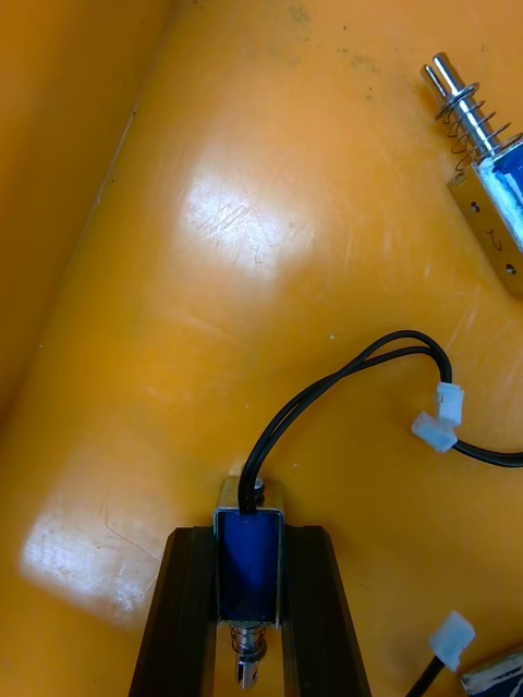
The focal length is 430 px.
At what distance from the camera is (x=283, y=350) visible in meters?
0.104

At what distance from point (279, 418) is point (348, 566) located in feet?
0.140

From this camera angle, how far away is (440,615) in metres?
0.106

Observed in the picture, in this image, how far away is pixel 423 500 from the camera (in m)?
0.104

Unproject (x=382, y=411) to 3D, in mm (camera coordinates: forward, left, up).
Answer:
(103, -32, -18)

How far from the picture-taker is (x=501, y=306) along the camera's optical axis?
0.098 m

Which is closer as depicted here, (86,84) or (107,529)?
(86,84)

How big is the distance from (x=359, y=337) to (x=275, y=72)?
0.064m

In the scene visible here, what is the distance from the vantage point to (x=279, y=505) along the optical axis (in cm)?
9.8

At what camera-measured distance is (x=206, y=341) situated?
10.5cm

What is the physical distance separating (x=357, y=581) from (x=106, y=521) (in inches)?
2.62

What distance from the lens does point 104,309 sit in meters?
0.107

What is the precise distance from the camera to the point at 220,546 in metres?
0.096

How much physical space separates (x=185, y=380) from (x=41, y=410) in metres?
0.039

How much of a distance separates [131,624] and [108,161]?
0.395 feet

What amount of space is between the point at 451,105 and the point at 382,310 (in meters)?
0.045

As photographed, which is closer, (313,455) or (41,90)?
(41,90)

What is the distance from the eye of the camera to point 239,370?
4.14 inches

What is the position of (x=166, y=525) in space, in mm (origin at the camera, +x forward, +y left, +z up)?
(111, 22, -49)

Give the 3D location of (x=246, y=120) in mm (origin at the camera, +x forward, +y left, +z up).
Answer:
(100, 1, 51)
